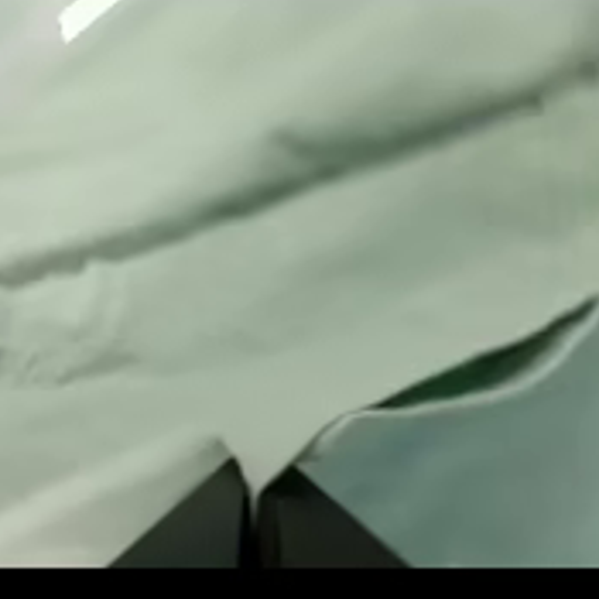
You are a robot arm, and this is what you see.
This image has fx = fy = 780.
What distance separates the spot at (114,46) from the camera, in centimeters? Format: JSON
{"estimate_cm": 39.4}
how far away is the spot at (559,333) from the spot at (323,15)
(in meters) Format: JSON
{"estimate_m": 0.152}
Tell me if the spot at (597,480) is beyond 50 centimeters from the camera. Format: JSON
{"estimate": false}
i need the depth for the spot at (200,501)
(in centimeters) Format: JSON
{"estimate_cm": 15.8}
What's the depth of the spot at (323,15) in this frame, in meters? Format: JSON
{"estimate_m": 0.313}
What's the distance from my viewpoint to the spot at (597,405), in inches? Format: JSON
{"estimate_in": 10.1}
